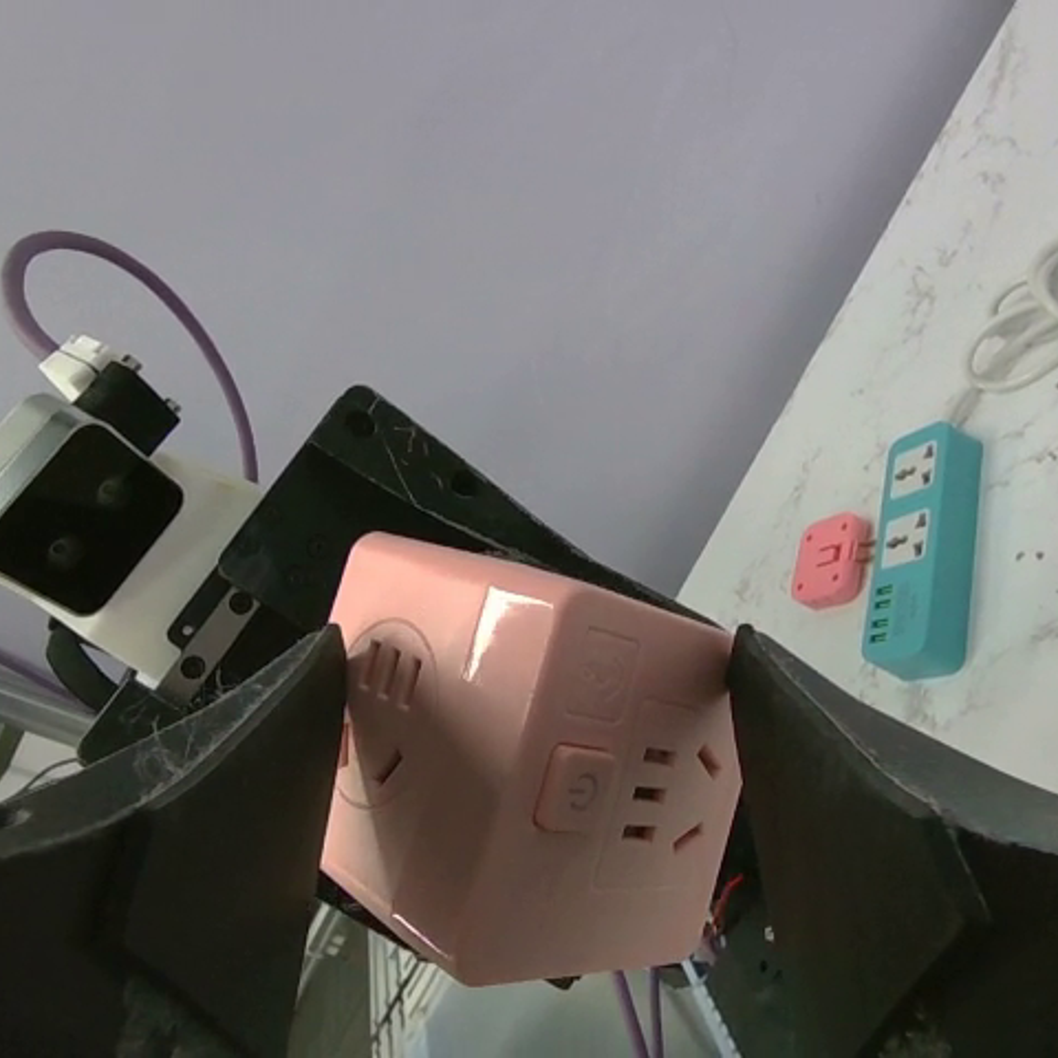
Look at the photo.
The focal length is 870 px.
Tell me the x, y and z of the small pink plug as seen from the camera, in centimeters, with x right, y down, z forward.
(19.9, 1.3, 60.2)

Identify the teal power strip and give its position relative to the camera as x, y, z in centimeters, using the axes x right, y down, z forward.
(21.7, 2.1, 49.9)

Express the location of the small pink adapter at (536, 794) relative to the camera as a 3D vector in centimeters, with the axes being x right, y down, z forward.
(-0.2, 3.9, 12.7)

